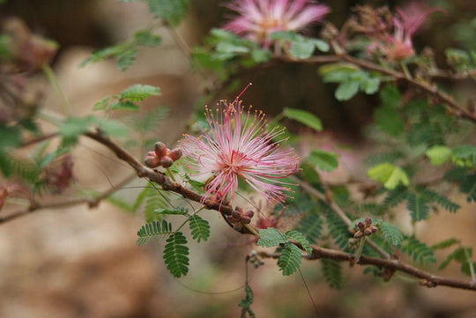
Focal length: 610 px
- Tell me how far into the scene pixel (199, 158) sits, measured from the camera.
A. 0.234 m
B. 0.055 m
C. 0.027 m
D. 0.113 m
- A
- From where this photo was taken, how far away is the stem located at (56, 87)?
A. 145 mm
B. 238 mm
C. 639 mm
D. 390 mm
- B
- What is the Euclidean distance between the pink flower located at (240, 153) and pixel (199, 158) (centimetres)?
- 1.6 cm.
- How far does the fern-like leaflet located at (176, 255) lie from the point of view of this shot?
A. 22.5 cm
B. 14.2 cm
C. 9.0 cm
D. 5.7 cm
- A
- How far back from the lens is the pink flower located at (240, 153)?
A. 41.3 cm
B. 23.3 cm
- B
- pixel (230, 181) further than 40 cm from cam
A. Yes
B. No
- B
